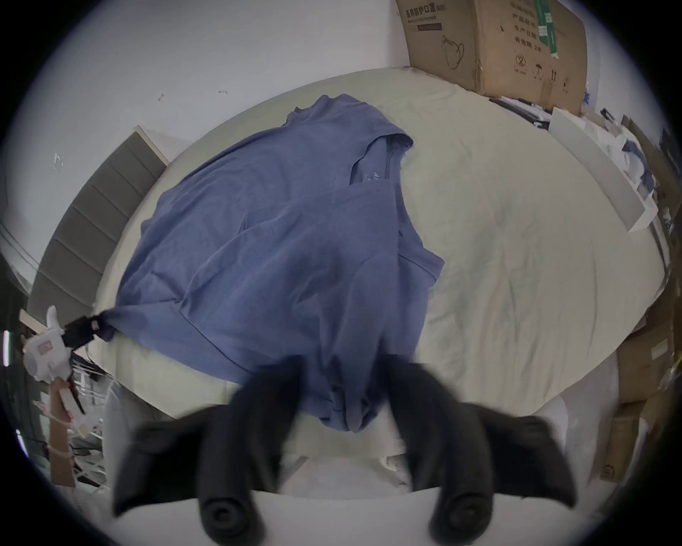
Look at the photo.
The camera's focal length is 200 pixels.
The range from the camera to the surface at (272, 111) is 20 inches.
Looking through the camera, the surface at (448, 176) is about 7 inches away.
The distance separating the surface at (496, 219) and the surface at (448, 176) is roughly 3 inches.
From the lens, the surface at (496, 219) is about 6 inches away.
